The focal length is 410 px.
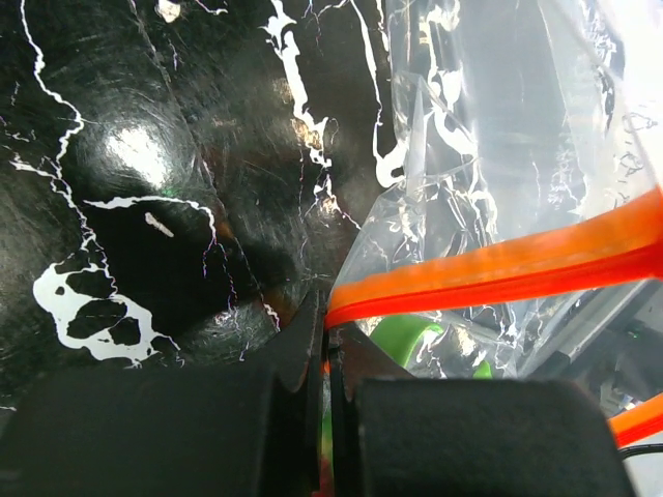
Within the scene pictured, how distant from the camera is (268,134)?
14.5cm

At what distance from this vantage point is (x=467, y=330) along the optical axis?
0.250 metres

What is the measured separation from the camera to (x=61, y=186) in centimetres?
11.5

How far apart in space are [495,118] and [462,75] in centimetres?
3.6

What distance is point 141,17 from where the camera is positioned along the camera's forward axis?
115mm

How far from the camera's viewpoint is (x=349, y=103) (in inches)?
6.28

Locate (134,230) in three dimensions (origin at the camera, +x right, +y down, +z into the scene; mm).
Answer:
(-64, -7, 129)

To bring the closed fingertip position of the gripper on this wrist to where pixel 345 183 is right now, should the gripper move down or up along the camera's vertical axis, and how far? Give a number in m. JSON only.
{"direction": "up", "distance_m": 0.048}

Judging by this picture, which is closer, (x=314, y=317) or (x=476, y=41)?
(x=314, y=317)

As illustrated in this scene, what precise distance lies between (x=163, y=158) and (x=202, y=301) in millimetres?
52

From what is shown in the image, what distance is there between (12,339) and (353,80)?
14.4cm

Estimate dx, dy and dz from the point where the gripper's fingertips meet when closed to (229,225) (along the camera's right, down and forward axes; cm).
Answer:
(-3.5, -2.9, -0.4)

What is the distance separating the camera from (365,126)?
16.6 centimetres

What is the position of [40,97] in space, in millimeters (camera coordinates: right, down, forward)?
(-79, -42, 108)

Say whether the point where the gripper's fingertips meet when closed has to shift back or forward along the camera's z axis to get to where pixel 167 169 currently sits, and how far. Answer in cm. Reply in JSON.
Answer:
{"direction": "back", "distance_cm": 2.0}

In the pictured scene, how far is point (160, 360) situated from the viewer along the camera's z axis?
0.472 ft

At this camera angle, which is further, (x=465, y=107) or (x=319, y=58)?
(x=465, y=107)

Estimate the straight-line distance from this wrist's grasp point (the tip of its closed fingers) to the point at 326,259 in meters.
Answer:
0.028

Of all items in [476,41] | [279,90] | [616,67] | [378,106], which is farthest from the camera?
[616,67]

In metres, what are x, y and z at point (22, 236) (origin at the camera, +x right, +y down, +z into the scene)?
(-0.088, -0.004, 0.113)

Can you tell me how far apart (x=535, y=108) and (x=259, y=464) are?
0.248 m

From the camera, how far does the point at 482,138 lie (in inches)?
8.29

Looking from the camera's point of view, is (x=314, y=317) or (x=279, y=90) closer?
(x=314, y=317)

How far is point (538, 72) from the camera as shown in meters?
0.222

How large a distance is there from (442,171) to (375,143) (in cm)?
4.8

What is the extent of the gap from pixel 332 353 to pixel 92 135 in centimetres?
9.3

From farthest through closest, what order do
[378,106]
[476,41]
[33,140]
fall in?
[476,41] > [378,106] > [33,140]
